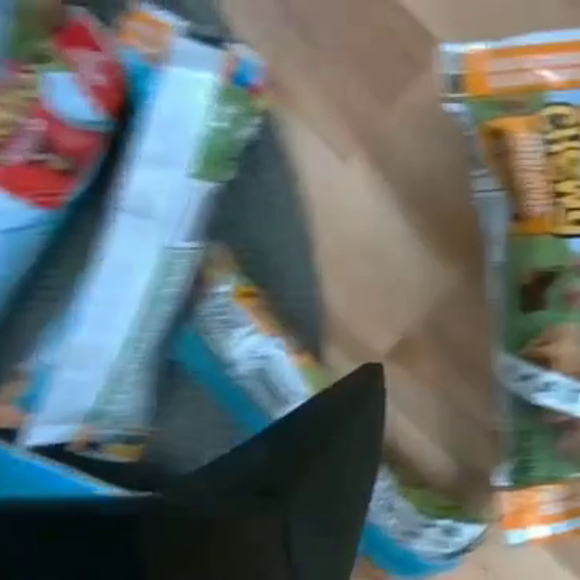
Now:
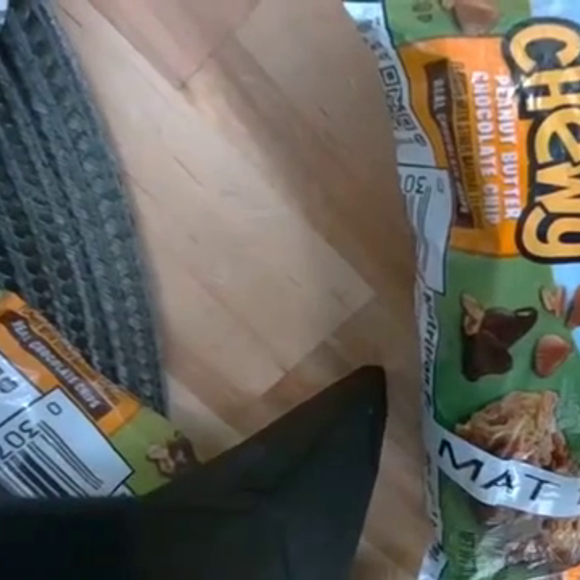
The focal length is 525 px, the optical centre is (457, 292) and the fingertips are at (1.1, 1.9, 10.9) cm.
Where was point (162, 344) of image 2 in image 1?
[323, 319]
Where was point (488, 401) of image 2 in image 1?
[536, 330]
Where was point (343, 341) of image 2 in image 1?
[437, 316]
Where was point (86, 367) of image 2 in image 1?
[282, 330]
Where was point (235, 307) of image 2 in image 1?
[371, 297]
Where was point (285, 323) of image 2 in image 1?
[400, 306]
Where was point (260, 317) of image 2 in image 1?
[385, 302]
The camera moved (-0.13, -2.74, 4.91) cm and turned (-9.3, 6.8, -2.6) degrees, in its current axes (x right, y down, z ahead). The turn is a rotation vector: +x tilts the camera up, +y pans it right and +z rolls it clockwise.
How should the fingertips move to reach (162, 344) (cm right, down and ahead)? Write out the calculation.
Match in image 1: (323, 319)
Lens distortion: small
With the camera's turn undone = (323, 319) rotated by (9.3, -6.8, 2.6) degrees = (254, 225)
Disparity in y = 225 - 344 = -119 px
Pixels from centre = 225 - 292 = -67 px
Depth = (focal length · move down - pixels from centre · move ahead) / disparity = (525 · (-2.74) - (-67) · 4.91) / (-119) = (-1438.5 - (-328.97)) / (-119) = -1109.53 / (-119) = 9.3 cm
Right of the camera = (x - centre x) · depth / focal length = (162 - 457) · 9.3 / 525 = -5.2 cm
Down from the camera = (y - centre y) · depth / focal length = (344 - 292) · 9.3 / 525 = 0.9 cm
From the fingertips = (right, down, depth) - fingertips = (-5.2, 0.9, 9.3) - (1.1, 1.9, 10.9) = (-6.3, -1.0, -1.6) cm
Between the fingers? no
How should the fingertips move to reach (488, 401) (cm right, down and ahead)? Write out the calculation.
Match in image 1: (536, 330)
Lens distortion: small
With the camera's turn undone = (536, 330) rotated by (9.3, -6.8, 2.6) degrees = (473, 247)
Disparity in y = 247 - 401 = -154 px
Pixels from centre = 247 - 292 = -45 px
Depth = (focal length · move down - pixels from centre · move ahead) / disparity = (525 · (-2.74) - (-45) · 4.91) / (-154) = (-1438.5 - (-220.95)) / (-154) = -1217.55 / (-154) = 7.9 cm
Right of the camera = (x - centre x) · depth / focal length = (488 - 457) · 7.9 / 525 = 0.5 cm
Down from the camera = (y - centre y) · depth / focal length = (401 - 292) · 7.9 / 525 = 1.6 cm
From the fingertips = (right, down, depth) - fingertips = (0.5, 1.6, 7.9) - (1.1, 1.9, 10.9) = (-0.6, -0.3, -3.0) cm
Between the fingers? maybe
